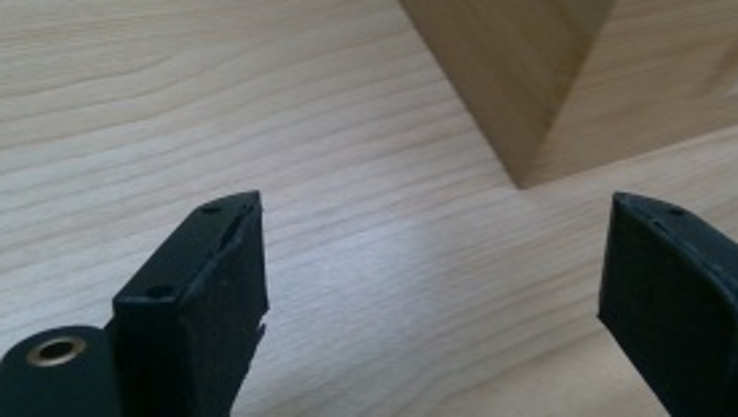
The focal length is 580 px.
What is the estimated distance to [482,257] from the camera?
145mm

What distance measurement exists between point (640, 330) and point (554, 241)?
64mm

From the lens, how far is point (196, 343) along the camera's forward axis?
70 millimetres

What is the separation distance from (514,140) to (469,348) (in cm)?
5.6

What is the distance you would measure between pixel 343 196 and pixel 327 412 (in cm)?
5.4

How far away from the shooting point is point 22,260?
5.29 inches

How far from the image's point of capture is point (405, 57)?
0.181 metres

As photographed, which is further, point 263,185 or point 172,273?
point 263,185

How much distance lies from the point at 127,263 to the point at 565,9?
11.3 centimetres

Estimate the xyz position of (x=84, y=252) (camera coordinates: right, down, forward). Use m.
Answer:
(-0.066, 0.010, 0.137)

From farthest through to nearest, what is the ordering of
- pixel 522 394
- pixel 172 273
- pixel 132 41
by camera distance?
pixel 132 41, pixel 522 394, pixel 172 273

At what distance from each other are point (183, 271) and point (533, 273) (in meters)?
0.096

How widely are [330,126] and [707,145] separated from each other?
0.372ft

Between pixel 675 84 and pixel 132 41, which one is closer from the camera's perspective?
pixel 675 84

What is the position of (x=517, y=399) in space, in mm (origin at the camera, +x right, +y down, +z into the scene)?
(33, 42, 127)

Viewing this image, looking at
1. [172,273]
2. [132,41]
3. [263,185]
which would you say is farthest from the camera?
[132,41]

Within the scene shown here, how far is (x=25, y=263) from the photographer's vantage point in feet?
0.440

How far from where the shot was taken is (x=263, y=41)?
179 mm

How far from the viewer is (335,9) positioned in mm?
190

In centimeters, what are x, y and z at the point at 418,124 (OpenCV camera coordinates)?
(1.4, -2.4, 16.7)

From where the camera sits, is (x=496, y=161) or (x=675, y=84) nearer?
(x=675, y=84)

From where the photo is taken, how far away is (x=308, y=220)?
147 mm

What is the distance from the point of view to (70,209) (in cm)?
14.2
